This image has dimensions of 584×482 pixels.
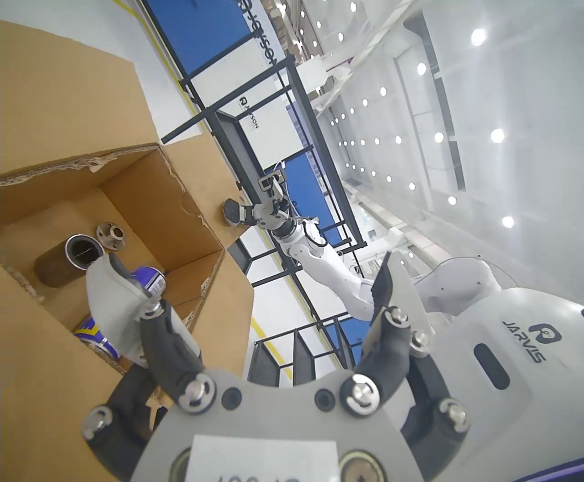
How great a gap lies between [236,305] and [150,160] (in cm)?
29.2

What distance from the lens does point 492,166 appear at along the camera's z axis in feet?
12.279

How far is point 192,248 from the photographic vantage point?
16.95 inches

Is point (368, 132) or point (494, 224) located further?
point (368, 132)

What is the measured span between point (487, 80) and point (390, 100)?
1.793m

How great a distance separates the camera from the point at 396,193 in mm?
5717

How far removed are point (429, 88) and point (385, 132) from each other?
4.429 ft

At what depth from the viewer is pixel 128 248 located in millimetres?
397

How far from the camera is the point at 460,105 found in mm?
3650

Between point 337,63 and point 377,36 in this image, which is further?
point 337,63

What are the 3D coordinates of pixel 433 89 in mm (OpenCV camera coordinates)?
(2860, -2873, 3814)

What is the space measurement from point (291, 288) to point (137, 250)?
321.9cm

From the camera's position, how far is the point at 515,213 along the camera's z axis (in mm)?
3678

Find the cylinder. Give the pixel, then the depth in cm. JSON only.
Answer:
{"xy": [69, 257], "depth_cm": 24.4}

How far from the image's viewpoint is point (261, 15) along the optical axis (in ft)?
8.014

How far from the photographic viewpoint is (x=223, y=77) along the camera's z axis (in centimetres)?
255.9

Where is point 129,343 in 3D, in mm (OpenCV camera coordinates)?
(-53, 35, 75)

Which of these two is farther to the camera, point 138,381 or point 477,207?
point 477,207
